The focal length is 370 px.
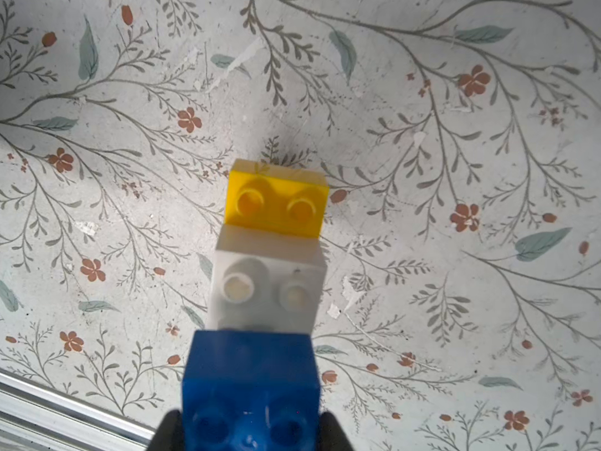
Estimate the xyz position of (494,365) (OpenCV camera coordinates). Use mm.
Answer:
(137, 94, 289)

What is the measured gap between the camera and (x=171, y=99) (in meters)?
0.214

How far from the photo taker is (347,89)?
8.60 inches

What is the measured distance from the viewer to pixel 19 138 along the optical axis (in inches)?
8.47

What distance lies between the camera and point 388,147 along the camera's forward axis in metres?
0.231

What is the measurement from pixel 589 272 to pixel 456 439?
0.492ft

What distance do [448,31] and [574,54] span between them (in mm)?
69

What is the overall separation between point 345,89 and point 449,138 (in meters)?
0.067

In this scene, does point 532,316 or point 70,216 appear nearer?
point 70,216

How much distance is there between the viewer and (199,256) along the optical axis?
0.249 metres

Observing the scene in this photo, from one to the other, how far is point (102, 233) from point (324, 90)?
16.9cm

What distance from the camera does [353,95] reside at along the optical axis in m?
0.220

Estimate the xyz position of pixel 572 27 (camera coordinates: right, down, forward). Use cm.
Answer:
(14.1, -9.7, 21.5)

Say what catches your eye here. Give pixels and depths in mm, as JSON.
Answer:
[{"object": "white brick", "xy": [267, 286], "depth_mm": 106}, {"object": "yellow brick", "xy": [276, 205], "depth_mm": 118}, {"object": "blue brick", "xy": [250, 378], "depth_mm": 86}]

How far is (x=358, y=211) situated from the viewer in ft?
0.801

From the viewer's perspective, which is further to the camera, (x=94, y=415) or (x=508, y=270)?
(x=94, y=415)

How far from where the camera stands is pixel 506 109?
22.8 centimetres

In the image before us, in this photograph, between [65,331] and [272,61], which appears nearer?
[272,61]
